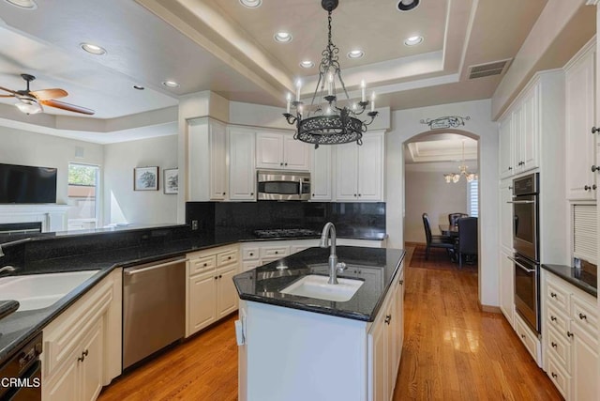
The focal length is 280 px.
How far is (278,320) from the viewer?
4.40 ft

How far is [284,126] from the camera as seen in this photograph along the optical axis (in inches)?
156

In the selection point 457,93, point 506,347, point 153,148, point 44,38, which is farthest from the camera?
point 153,148

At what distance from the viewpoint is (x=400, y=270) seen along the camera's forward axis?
2.23 meters

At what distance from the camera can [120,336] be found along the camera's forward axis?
214 centimetres

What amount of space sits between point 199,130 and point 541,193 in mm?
3463

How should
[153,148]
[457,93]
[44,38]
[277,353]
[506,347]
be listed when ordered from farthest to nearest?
[153,148], [457,93], [506,347], [44,38], [277,353]

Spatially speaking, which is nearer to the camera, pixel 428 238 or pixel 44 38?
pixel 44 38

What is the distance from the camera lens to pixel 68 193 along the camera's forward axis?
606 cm

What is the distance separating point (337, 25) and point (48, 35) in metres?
2.29

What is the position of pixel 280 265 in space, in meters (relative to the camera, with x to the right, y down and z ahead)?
(-0.13, 0.45, 1.97)

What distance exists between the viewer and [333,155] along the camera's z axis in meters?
4.23

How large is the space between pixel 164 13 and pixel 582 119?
3007 millimetres

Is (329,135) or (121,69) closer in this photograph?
(329,135)

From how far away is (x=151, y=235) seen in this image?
9.82 feet

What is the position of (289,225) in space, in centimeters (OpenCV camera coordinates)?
(-17, 39, 440)

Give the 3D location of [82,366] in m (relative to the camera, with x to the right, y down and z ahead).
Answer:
(-1.25, 0.95, 1.62)

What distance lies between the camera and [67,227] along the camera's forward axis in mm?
5984

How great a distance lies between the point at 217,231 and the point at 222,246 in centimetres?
78

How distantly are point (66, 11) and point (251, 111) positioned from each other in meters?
2.13

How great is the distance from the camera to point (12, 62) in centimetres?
333

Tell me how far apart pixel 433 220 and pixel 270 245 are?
23.2 feet

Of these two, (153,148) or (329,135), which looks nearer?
(329,135)
